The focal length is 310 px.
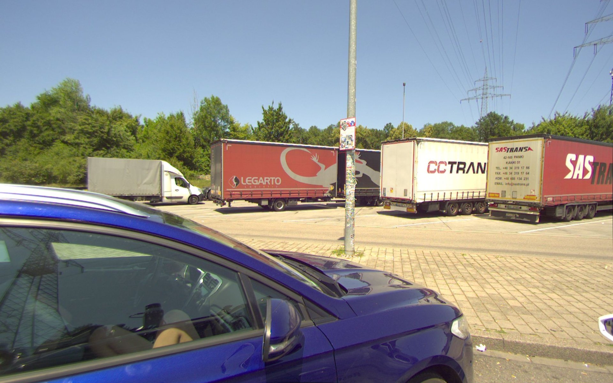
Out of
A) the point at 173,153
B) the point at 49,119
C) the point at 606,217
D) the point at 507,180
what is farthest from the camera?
the point at 49,119

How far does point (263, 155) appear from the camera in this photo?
60.7 ft

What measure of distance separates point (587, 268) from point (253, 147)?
50.6ft

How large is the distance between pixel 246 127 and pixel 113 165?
26486 mm

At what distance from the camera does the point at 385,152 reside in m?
17.5

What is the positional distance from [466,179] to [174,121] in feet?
108

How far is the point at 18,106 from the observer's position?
129 ft

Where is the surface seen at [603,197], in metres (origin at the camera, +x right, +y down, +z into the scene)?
(17.00, 0.21, 18.15)

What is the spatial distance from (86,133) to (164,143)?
8.49 meters

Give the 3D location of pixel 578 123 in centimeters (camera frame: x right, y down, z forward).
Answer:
(3158, -786, 3683)

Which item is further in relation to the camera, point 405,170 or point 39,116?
point 39,116

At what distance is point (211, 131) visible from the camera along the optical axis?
40253 millimetres

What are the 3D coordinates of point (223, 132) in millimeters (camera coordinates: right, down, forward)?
(-11604, -8091, 42974)

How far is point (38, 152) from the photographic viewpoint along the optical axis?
1422 inches

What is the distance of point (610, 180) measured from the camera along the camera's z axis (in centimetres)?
1840

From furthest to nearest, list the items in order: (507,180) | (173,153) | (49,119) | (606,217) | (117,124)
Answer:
(49,119) > (117,124) > (173,153) > (606,217) > (507,180)

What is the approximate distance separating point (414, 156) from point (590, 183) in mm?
10086

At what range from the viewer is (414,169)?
15.9 meters

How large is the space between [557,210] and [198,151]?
37070 millimetres

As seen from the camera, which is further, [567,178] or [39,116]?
[39,116]

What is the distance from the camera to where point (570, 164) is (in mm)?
15733

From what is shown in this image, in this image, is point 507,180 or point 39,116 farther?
point 39,116

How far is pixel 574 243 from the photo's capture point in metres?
9.30
